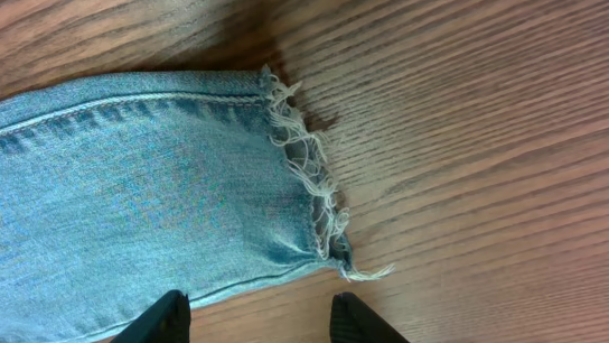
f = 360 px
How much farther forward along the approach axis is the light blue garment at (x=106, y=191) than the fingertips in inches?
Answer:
2.9
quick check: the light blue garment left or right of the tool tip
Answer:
left
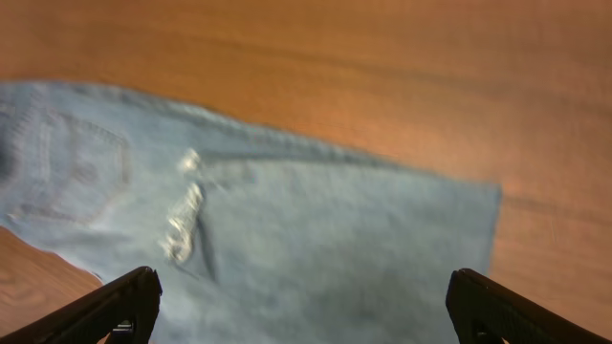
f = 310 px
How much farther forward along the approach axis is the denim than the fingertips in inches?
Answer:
7.1
